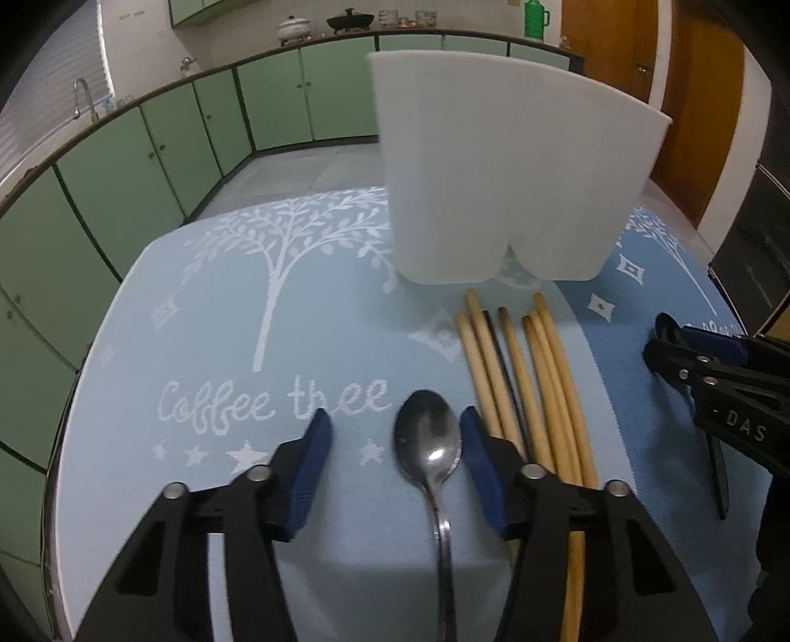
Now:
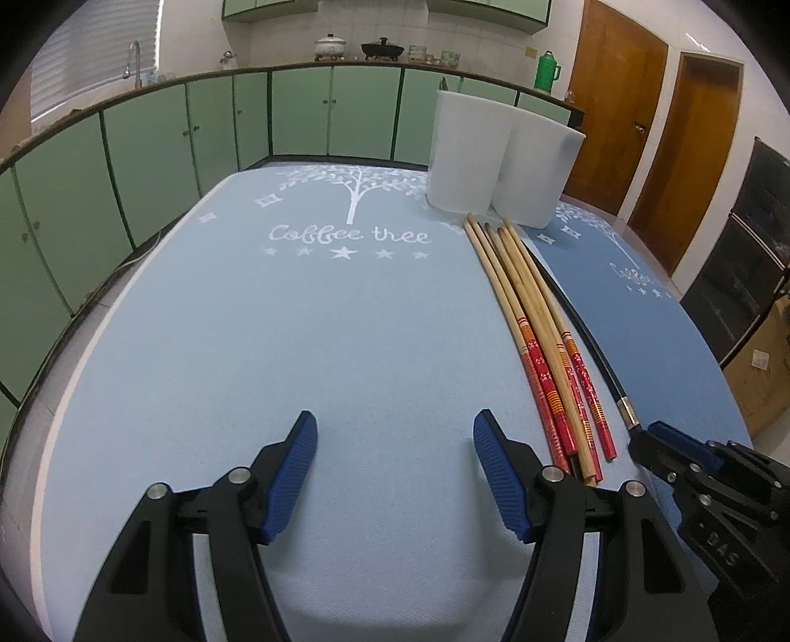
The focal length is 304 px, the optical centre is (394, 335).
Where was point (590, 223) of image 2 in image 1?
[647, 233]
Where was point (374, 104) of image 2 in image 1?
[353, 79]
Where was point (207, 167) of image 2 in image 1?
[184, 182]
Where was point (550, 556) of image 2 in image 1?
on the gripper
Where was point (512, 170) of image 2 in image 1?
[544, 194]
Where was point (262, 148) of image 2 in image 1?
[243, 147]
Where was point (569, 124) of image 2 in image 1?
[570, 71]
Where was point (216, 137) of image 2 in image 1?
[187, 149]
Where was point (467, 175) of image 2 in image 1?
[456, 222]
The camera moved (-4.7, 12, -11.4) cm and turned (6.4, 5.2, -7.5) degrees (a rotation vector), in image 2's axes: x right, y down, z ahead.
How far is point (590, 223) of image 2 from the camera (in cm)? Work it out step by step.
Same point in image 1: (647, 233)
Lens distortion: too large to triangulate
Estimated depth ≈ 35.0 cm
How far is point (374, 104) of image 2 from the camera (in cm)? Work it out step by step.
Same point in image 1: (353, 79)
Lens distortion: too large to triangulate
Estimated depth ≈ 156.3 cm
